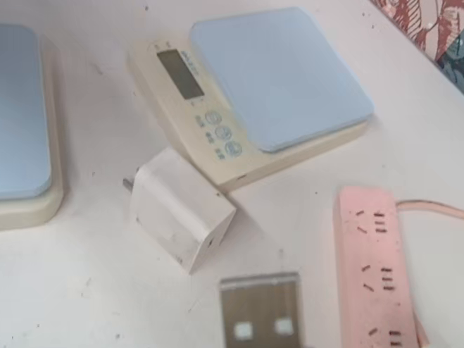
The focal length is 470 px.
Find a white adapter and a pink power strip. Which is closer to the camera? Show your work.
White adapter: pixel (182, 210), depth ~ 27.3 cm
Pink power strip: pixel (379, 342), depth ~ 30.1 cm
Comparison: 27.3 < 30.1
Answer: white adapter
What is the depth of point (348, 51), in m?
0.494
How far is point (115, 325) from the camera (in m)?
0.280
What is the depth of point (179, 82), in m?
0.366
